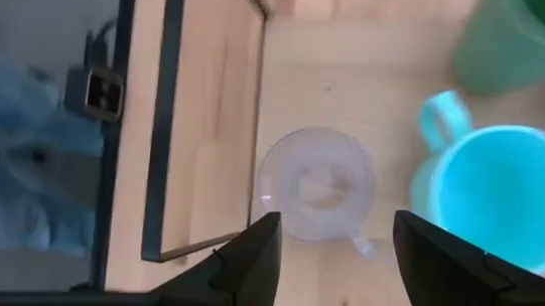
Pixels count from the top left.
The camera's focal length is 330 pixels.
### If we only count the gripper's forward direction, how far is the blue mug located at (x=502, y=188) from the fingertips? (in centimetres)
13.1 centimetres.

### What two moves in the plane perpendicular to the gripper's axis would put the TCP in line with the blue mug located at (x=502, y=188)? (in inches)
The gripper should go 5.5 inches right and 1.8 inches down.

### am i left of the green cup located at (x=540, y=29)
yes

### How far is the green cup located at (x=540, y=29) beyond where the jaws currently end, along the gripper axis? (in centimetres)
About 7.6 centimetres, forward only.

